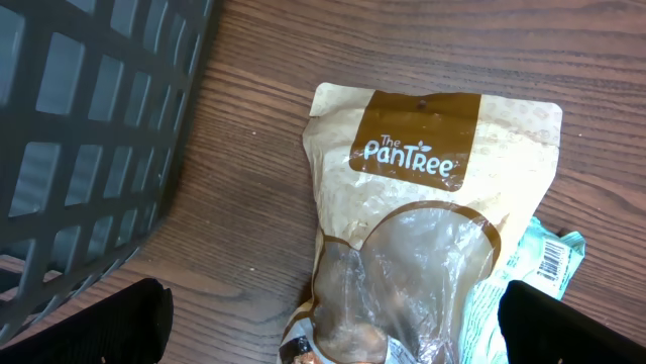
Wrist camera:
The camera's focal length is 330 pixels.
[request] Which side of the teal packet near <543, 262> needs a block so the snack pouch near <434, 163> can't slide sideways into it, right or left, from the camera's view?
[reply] Left.
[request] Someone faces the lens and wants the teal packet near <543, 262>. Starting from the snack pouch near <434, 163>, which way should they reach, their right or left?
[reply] Left.
